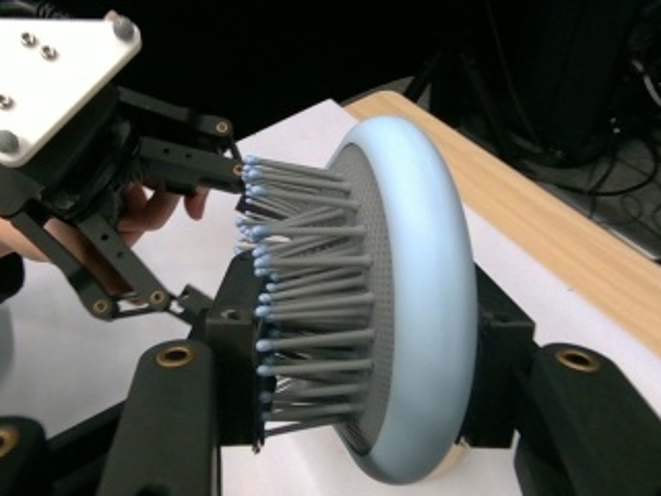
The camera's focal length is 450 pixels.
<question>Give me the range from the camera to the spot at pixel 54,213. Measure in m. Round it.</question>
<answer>That's 0.19 m.</answer>
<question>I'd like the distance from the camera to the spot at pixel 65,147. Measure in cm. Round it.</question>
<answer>18 cm.</answer>
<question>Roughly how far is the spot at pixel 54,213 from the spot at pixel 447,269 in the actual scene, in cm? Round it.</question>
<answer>Close to 18 cm.</answer>
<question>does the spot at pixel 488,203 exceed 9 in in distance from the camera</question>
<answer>Yes</answer>
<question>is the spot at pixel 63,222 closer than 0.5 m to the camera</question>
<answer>Yes</answer>
